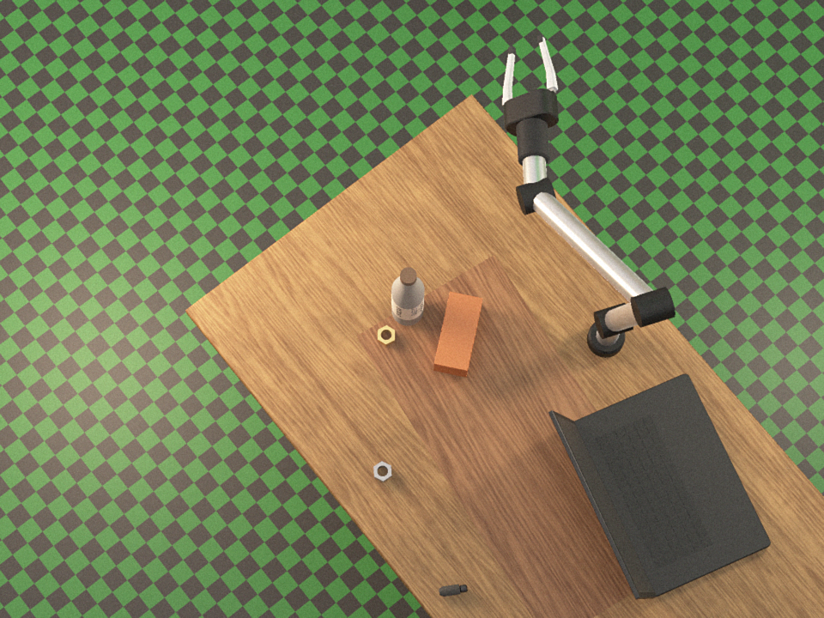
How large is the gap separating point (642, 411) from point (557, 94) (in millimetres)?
1160

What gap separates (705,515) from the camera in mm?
3335

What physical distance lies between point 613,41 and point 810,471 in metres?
1.116

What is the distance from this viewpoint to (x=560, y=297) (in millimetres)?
3458

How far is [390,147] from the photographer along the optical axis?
14.012 ft

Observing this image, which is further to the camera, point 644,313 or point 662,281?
point 662,281

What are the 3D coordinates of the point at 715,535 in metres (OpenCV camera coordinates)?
(0.553, 0.412, 3.325)

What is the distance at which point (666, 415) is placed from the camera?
338.5cm

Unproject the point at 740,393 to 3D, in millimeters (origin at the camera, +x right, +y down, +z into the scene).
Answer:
(741, 191, 4118)

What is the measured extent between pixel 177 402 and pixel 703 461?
1.298 m

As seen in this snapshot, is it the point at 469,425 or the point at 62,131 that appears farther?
the point at 62,131

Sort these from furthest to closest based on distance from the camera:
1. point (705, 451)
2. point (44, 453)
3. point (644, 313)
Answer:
point (44, 453), point (705, 451), point (644, 313)

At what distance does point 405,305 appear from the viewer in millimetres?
3305

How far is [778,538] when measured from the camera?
333.7 cm

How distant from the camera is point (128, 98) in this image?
14.102 feet

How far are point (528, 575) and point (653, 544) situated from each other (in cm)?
23.5

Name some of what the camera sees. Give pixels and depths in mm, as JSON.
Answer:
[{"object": "nut", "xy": [383, 330], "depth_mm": 3423}, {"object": "bottle", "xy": [408, 298], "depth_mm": 3287}]

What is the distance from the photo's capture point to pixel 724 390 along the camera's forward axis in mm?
3412
